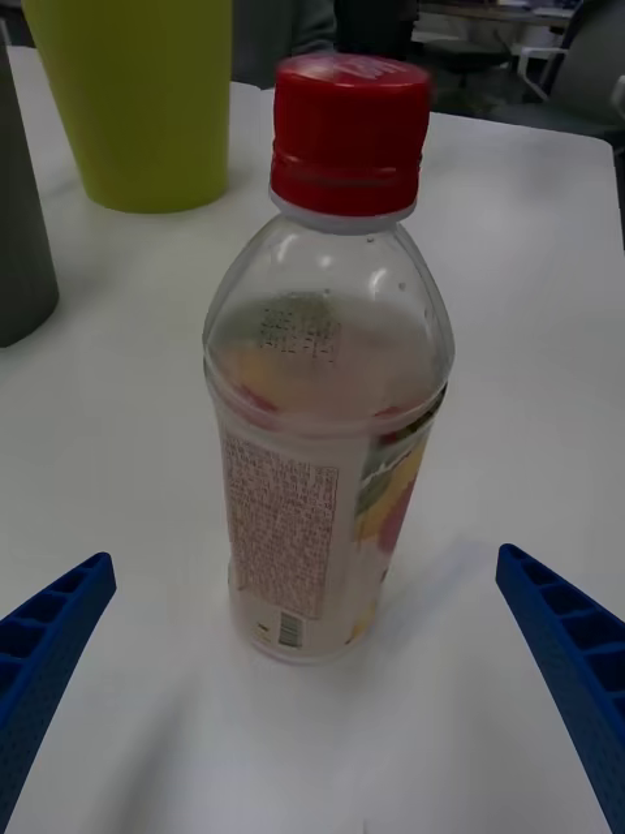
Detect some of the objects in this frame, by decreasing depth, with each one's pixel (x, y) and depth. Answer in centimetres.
- gray office chair: [585, 95], 209.2 cm
- yellow-green cup: [141, 87], 44.4 cm
- plastic bottle: [328, 343], 11.2 cm

